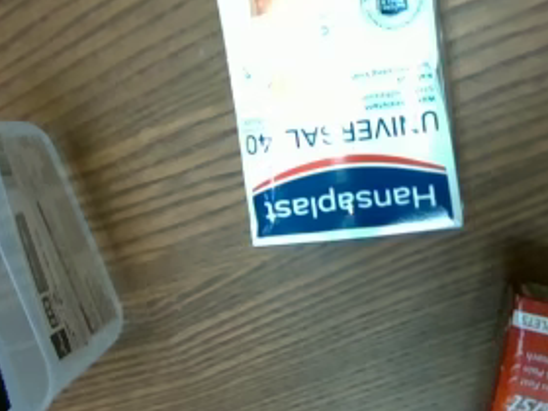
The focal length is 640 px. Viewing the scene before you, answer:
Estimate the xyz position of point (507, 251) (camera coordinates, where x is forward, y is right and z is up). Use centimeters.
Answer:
(25.8, 9.6, -1.9)

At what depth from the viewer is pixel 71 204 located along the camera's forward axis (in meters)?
0.282

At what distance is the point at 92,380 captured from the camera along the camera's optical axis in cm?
31.5

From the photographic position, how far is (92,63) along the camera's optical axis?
0.288 m

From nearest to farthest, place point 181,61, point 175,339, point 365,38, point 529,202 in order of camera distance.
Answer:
point 365,38, point 529,202, point 181,61, point 175,339

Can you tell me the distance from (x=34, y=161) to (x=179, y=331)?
0.100m

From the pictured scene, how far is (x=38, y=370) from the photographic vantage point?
224 millimetres

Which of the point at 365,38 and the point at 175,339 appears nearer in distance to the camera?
the point at 365,38

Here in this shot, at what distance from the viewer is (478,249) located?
26.0 centimetres

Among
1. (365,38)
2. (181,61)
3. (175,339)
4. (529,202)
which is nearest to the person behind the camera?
(365,38)

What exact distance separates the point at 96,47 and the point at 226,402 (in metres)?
0.172

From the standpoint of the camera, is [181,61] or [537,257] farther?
[181,61]

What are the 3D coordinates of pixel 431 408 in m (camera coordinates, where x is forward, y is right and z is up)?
(0.277, 0.068, -0.087)

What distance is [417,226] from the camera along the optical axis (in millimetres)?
229

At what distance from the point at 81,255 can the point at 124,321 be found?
0.156 ft

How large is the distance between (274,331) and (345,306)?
0.034 meters

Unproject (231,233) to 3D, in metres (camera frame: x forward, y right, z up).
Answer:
(0.285, -0.018, -0.012)

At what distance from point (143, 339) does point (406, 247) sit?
5.12 inches

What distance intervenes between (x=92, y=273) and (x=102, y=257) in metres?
0.025

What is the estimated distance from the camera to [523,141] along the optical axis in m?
0.249

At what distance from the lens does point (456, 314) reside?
0.267 meters

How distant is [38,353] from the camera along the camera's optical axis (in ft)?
0.744

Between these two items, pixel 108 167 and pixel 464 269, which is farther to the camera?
pixel 108 167
